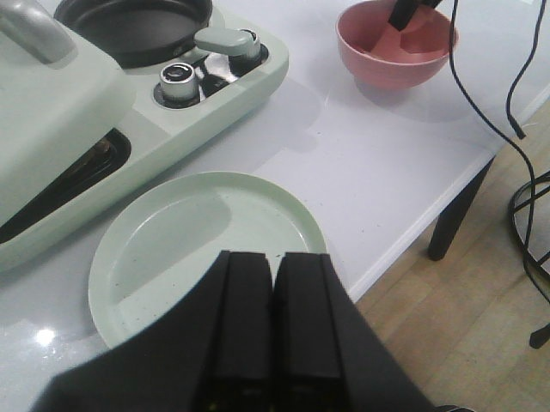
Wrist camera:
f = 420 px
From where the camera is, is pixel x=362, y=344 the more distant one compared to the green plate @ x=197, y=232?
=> No
